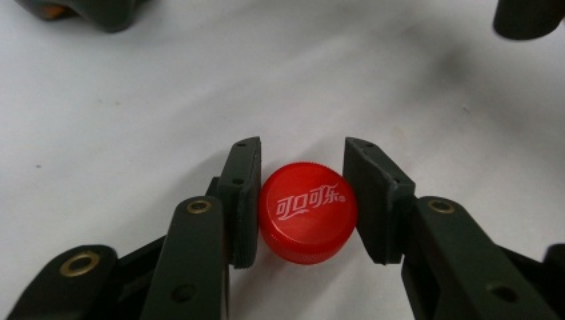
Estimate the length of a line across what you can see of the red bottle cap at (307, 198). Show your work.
Physical size ≈ 3.3 cm
Endpoints: (307, 162), (307, 264)
Size in pixels = 264 − 162 = 102 px
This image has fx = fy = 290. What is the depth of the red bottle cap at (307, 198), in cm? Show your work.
Depth = focal length × physical size / size in pixels = 290 × 3.3 / 102 = 9.4 cm
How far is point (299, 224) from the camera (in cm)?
8.8
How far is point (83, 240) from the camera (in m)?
0.124
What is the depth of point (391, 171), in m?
0.084
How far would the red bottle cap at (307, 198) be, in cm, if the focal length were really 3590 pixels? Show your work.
Depth = focal length × physical size / size in pixels = 3590 × 3.3 / 102 = 116.1 cm
